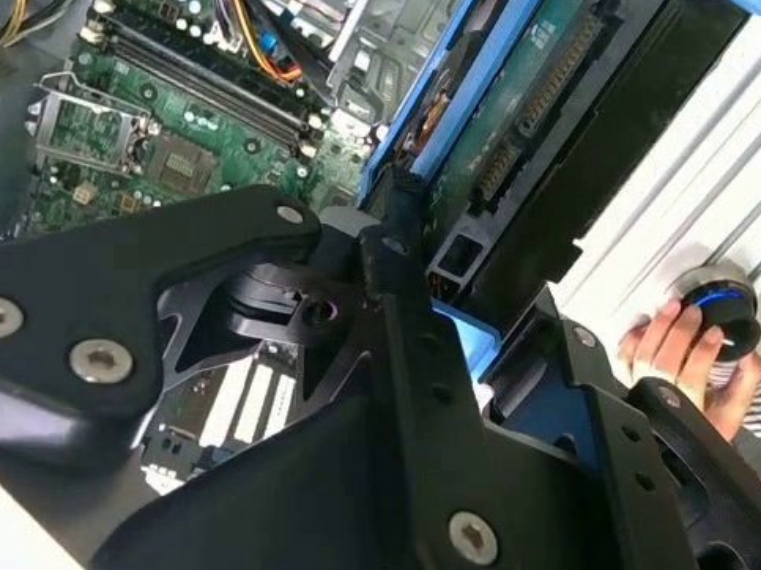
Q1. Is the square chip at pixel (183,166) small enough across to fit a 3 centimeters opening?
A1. no

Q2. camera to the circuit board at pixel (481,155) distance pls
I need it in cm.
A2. 13 centimeters, roughly.

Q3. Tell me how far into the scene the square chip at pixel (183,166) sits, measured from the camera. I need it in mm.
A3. Around 441 millimeters.

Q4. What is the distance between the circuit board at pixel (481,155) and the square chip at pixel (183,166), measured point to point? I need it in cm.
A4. My estimate is 36 centimeters.

